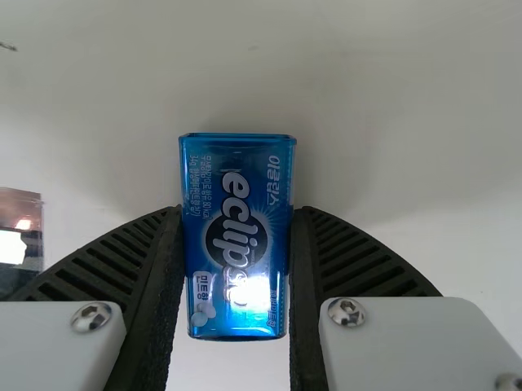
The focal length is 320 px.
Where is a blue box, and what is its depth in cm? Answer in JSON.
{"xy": [236, 175], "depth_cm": 10.2}
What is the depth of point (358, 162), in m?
0.132
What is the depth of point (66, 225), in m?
0.137
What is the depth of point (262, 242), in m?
0.107
